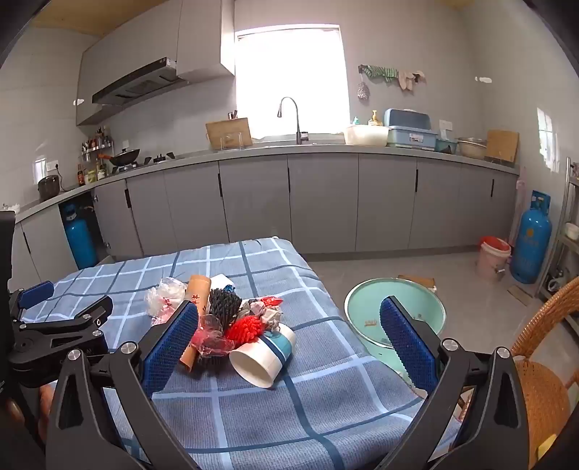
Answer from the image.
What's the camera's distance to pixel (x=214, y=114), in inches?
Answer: approximately 64.6 in
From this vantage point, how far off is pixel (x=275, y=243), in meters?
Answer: approximately 0.696 m
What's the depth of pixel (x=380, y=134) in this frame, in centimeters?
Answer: approximately 117.8 cm
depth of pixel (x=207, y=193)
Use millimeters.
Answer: approximately 1365 mm
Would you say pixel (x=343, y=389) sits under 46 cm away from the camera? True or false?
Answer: true
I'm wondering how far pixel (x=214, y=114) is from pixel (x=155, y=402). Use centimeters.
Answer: approximately 197.4 cm
